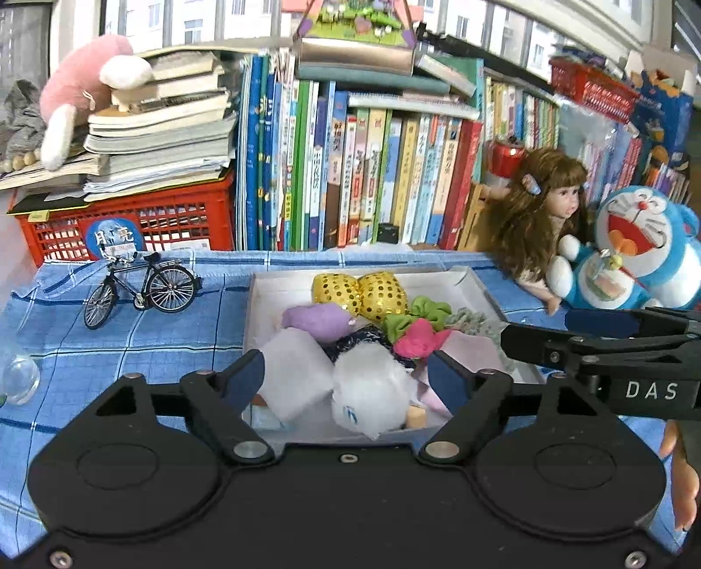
The white fluffy toy seen at (370, 394) — depth? Answer in a sentence.
From the viewpoint of this photo, the white fluffy toy seen at (370, 394) is 23.9 cm away.
At what distance from the camera does the spot at (108, 336) appear? Answer in a sentence.
The spot at (108, 336) is at a depth of 31.5 cm.
which is deeper the spot at (146, 496) or the spot at (493, 93)
Answer in a sentence.
Of the spot at (146, 496) and the spot at (493, 93), the more remote from the camera is the spot at (493, 93).
What's the spatial distance between the white fluffy toy seen at (370, 394) and the spot at (511, 242)? Answer in a sentence.
The distance separating the white fluffy toy seen at (370, 394) and the spot at (511, 242) is roughly 36.7 cm.
Checking: how far is the spot at (108, 336) from the spot at (506, 46)? Answer in a sentence.
From the spot at (108, 336) to the spot at (506, 46) it is 97.6 cm.
Estimate, in the real 3D scene, the distance from the spot at (146, 496) to the spot at (398, 241). Answer in a sentence.
Taking depth into account, the spot at (146, 496) and the spot at (398, 241) are 55.4 cm apart.
need distance the spot at (285, 70) to the spot at (493, 93)
Answer in a sentence.
Taking depth into account, the spot at (285, 70) and the spot at (493, 93) are 35.0 cm apart.
